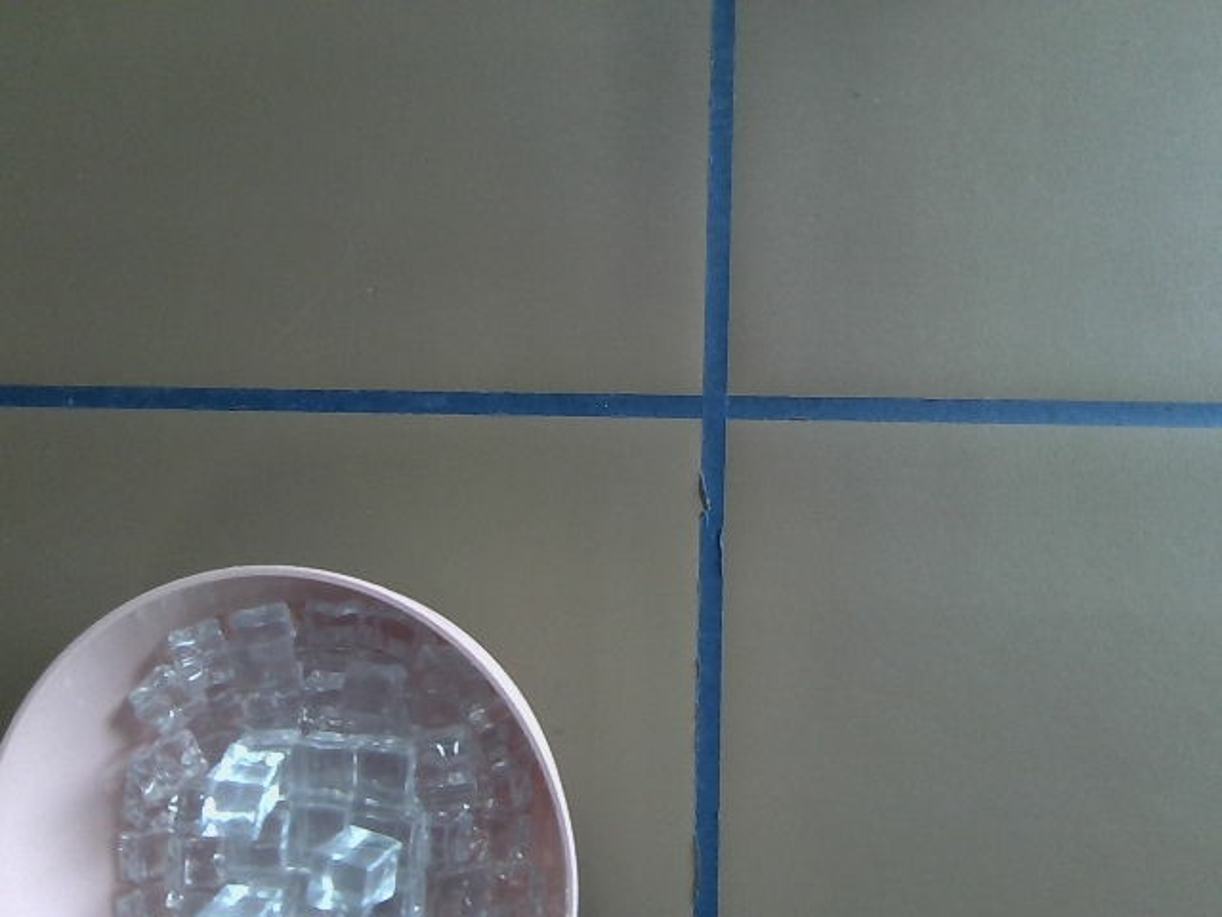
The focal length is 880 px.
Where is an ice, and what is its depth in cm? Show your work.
Position in the image: (354, 868)
Opposite edges: (311, 863), (396, 877)
Span in pixels = √((396 - 311)² + (877 - 863)²) = 86 px
Actual span ≈ 3.2 cm
Distance from the camera = focal length · actual span / span in pixels = 880 · 3.2 / 86 = 32.7 cm
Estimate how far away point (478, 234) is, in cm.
38.9
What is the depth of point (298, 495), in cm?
39.0
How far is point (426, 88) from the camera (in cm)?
39.4
